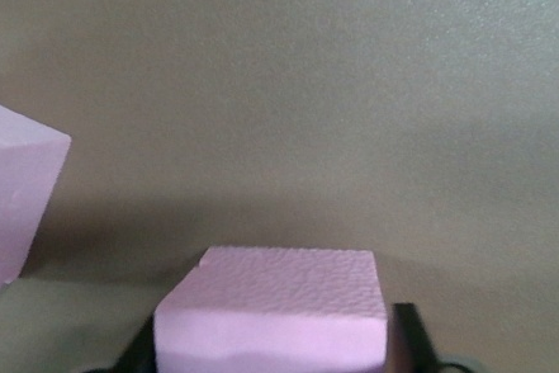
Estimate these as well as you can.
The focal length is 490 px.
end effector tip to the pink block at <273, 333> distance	4.2 centimeters
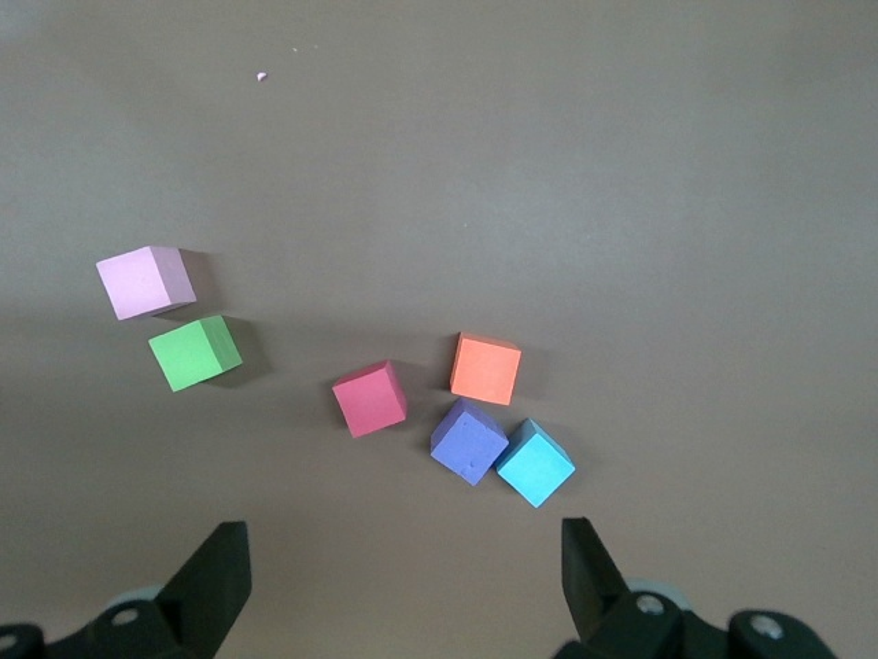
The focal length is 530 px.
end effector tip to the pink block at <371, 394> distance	39.4 centimeters
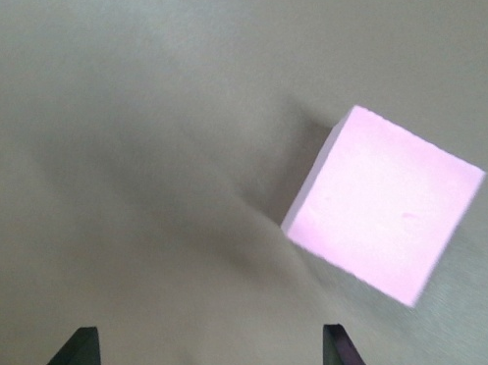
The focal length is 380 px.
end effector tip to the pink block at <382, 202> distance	9.0 centimeters
